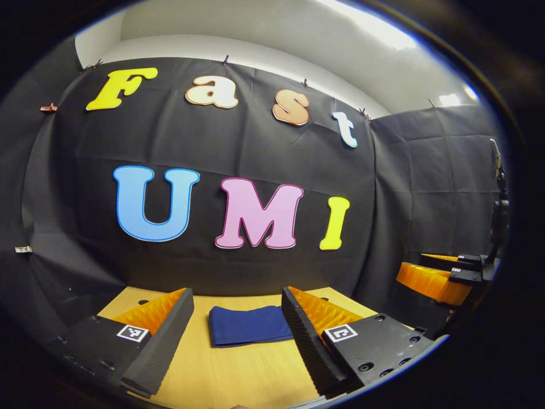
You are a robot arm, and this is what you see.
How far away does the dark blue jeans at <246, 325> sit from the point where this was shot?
0.519m
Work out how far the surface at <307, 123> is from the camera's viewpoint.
0.904m
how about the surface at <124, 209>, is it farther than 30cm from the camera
Yep
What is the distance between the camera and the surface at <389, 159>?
1.051m
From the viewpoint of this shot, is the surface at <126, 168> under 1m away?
Yep
